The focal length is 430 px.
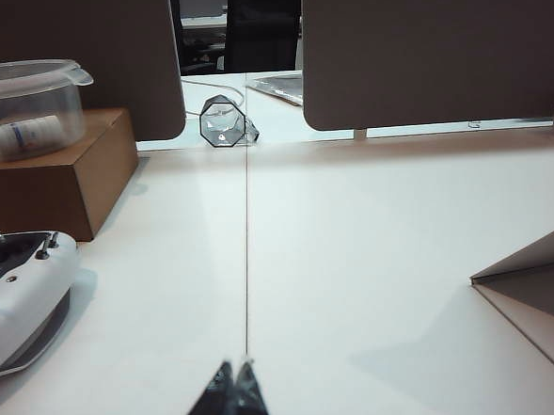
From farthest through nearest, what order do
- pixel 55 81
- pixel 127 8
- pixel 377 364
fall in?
pixel 127 8
pixel 55 81
pixel 377 364

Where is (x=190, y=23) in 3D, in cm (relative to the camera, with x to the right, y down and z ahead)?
(-58.6, -124.3, 291.0)

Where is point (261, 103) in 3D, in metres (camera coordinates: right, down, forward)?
(-0.036, -0.250, 1.021)

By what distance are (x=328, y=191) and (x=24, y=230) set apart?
0.361 meters

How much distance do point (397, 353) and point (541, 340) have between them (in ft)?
0.360

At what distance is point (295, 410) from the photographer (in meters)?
0.275

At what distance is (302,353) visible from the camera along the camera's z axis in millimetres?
318

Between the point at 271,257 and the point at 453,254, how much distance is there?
7.14 inches

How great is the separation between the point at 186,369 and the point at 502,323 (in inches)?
9.68

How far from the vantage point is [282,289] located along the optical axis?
1.265 ft

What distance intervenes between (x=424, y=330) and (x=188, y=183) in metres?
0.390

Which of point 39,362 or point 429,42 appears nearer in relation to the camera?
point 39,362

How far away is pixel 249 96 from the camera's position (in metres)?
1.087

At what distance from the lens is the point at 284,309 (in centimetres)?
36.3

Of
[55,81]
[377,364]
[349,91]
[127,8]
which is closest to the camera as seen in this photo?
[377,364]

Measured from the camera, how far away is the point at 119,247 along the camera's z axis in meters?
0.461

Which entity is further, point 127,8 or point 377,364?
point 127,8

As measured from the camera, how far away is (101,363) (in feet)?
1.041

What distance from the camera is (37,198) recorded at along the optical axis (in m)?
0.456

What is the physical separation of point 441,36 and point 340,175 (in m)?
0.284

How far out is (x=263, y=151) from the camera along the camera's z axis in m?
0.717

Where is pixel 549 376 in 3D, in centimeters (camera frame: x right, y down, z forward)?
(18.6, 11.5, 29.0)
